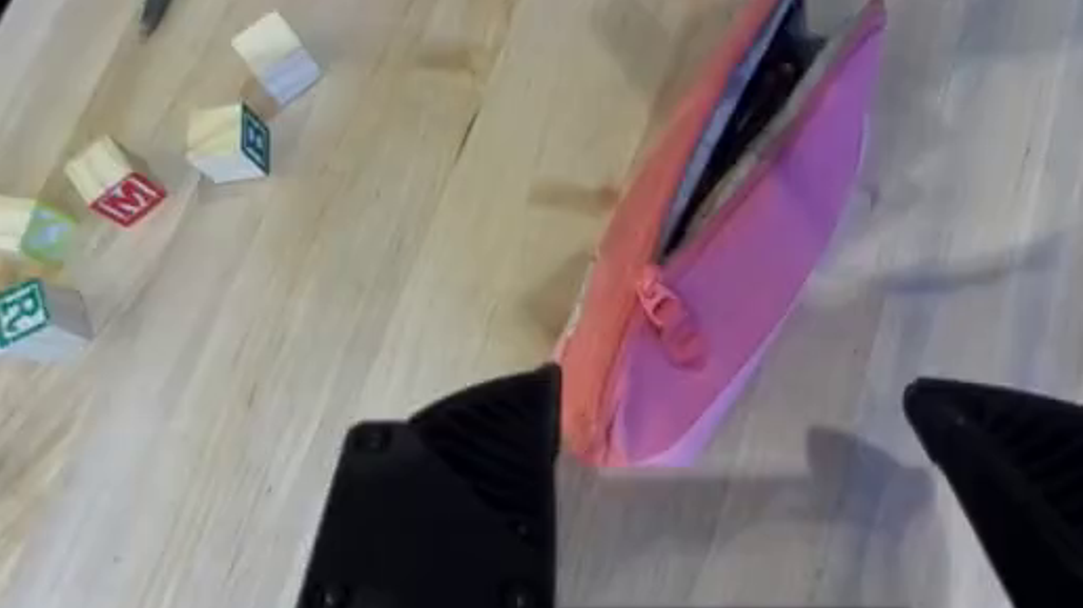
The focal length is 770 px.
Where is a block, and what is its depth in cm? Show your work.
Location: (120, 194)
Opposite edges: (91, 206), (133, 162)
Apparent size = √((133 - 91)² + (206 - 162)²) = 61 px
Actual size ≈ 3.2 cm
Depth = focal length × actual size / apparent size = 770 × 3.2 / 61 = 40.4 cm
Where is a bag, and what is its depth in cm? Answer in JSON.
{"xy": [720, 232], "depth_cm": 28.6}
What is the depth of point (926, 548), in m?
0.331
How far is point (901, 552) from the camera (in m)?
0.332
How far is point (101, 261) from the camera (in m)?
0.421
